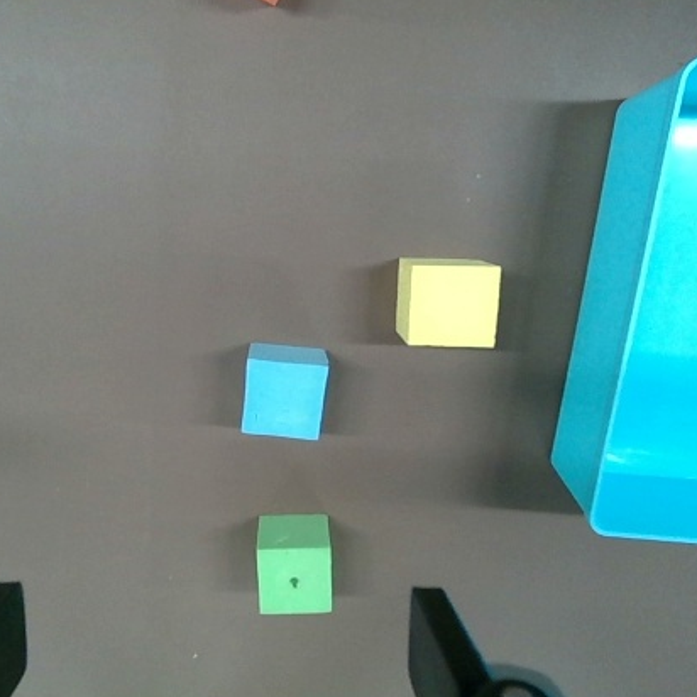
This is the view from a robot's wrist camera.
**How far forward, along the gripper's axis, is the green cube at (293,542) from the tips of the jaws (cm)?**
36.0

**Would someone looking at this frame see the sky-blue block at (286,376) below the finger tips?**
no

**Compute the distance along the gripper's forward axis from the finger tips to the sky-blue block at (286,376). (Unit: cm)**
33.3

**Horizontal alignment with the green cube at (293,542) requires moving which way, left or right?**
right

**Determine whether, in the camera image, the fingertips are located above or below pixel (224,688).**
above

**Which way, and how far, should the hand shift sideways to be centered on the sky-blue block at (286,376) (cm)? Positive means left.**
-2.9

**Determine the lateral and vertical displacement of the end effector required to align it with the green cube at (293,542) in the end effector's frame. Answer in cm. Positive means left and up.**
-3.6, -13.0

